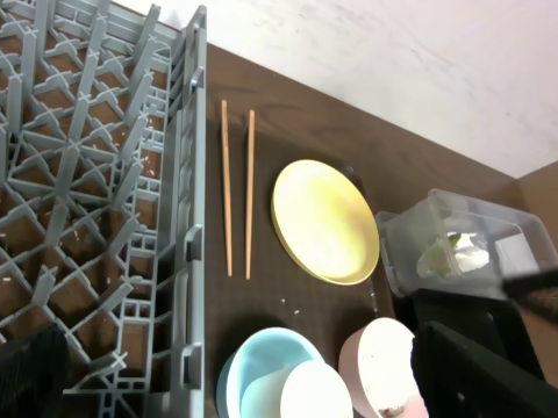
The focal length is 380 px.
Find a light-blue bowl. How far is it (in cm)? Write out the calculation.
Location: (274, 348)
Opposite edges: (217, 396), (303, 337)
Span in the image = sqrt((303 - 217)^2 + (396 - 337)^2) = 104 px
Physical span: about 10.1 cm
Distance = focal length * physical span / span in the image = 380 * 10.1 / 104 = 36.9 cm
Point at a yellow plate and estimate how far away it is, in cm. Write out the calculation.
Location: (323, 220)
Opposite edges: (287, 167), (362, 280)
Span in the image = sqrt((362 - 287)^2 + (280 - 167)^2) = 136 px
Physical span: about 18.3 cm
Distance = focal length * physical span / span in the image = 380 * 18.3 / 136 = 51.1 cm
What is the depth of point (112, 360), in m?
0.313
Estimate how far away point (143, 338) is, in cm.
33.8
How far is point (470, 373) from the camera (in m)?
0.071
